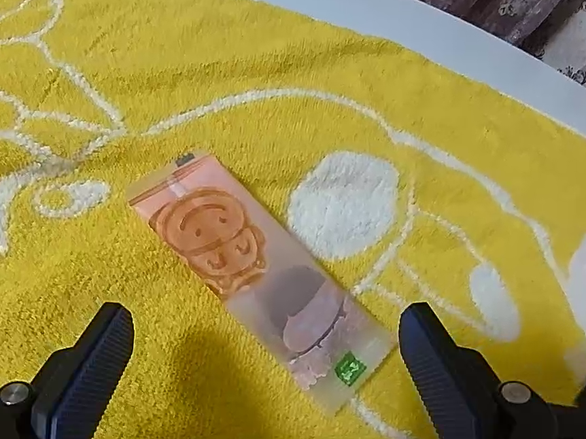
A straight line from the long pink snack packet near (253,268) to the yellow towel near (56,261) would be 7.4 centimeters long.
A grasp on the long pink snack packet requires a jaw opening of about 4.0 centimeters.
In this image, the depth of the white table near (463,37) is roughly 40.6 centimeters.
